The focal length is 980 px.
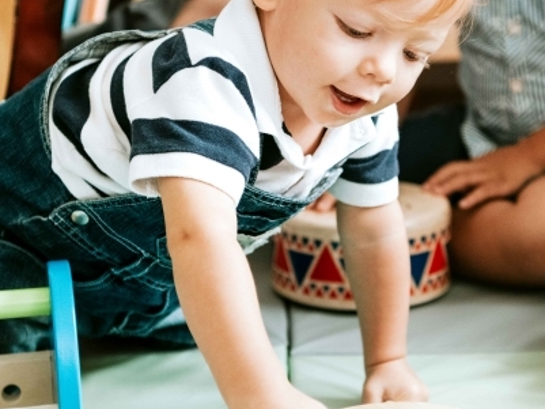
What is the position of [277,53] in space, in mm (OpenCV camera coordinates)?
(4, -109, 713)

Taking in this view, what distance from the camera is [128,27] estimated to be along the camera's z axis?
1383 mm

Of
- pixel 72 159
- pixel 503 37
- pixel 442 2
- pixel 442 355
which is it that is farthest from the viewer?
pixel 503 37

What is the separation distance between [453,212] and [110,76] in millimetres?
558

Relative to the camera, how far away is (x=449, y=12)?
681mm

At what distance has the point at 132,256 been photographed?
2.87ft

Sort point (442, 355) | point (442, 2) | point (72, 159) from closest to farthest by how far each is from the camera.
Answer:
point (442, 2) < point (72, 159) < point (442, 355)

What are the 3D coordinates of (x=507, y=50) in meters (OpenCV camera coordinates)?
(0.29, -0.19, 1.23)

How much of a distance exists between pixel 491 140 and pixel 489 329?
0.35m

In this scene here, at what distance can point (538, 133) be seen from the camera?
120 centimetres

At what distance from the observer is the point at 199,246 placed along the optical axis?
642 millimetres

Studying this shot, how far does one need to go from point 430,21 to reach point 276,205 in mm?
208

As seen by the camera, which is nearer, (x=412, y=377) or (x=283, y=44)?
(x=283, y=44)

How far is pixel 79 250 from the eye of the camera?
2.86ft

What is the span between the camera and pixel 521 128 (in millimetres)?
1250

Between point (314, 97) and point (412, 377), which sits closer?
point (314, 97)

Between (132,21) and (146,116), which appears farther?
(132,21)

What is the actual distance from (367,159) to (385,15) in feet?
0.73

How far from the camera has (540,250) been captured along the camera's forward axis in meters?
1.10

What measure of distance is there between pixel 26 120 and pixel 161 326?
0.87 feet

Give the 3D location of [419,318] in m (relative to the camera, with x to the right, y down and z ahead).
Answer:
(0.16, 0.12, 1.07)

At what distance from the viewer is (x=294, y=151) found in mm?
755

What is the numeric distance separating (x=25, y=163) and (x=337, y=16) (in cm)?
33
